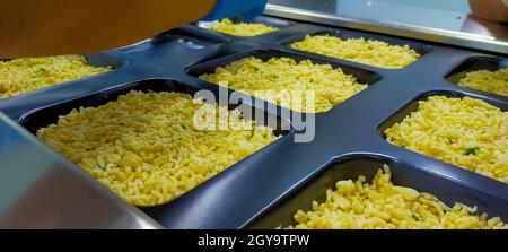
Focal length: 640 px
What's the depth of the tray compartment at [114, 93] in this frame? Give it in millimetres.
469
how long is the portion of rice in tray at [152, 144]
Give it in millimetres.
148
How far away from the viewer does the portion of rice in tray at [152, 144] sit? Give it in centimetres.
39.8
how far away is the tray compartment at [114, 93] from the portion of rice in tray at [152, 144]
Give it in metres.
0.089
